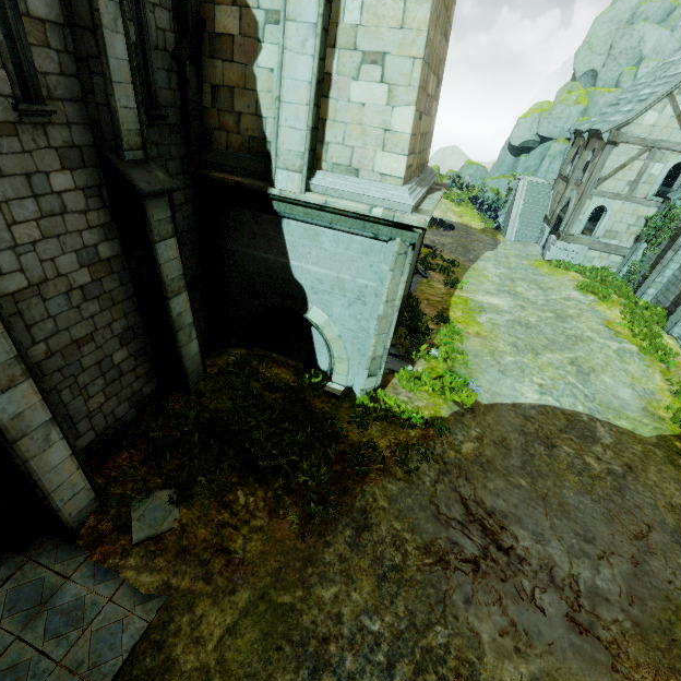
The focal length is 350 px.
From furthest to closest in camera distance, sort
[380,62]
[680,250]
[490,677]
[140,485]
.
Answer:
[680,250] > [140,485] > [380,62] > [490,677]

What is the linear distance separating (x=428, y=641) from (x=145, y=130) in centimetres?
966

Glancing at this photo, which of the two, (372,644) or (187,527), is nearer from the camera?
(372,644)

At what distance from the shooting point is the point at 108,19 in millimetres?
4945

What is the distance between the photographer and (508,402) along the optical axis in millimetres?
10693

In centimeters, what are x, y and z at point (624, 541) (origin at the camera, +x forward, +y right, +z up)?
(749, 609, -431)

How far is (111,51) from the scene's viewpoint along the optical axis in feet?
16.8

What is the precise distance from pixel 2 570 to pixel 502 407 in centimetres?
1145

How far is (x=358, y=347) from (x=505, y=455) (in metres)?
4.71

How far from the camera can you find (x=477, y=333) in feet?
43.7

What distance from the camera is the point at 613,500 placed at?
27.4 ft

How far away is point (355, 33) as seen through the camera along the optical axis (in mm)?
6163

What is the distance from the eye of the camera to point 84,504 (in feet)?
19.9

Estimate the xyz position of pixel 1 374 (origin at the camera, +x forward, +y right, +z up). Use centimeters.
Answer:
(449, -439, -44)

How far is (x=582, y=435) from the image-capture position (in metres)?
9.99

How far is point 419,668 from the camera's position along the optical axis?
5.28 m

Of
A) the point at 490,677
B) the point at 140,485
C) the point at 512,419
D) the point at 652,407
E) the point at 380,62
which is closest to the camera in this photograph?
the point at 490,677

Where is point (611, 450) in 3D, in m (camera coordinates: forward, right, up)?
(9.72, 7.53, -3.04)

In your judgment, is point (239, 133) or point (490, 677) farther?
point (239, 133)

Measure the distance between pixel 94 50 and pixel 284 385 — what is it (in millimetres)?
6808

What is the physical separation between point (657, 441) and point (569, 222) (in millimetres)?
16505

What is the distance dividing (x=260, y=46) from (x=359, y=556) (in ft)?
32.2
